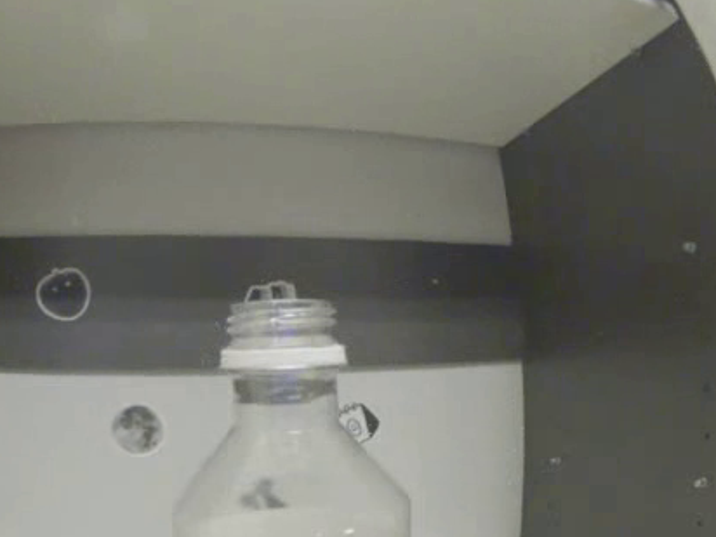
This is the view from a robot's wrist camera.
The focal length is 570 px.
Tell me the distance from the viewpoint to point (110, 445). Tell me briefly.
The camera is separated from point (110, 445) by 357mm.
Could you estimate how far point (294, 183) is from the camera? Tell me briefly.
Along the camera's viewing axis, point (294, 183) is 459mm out.
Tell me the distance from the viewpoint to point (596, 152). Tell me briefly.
Relative to the camera, point (596, 152) sits at a depth of 400mm.
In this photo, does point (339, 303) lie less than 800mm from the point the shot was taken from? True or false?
True.
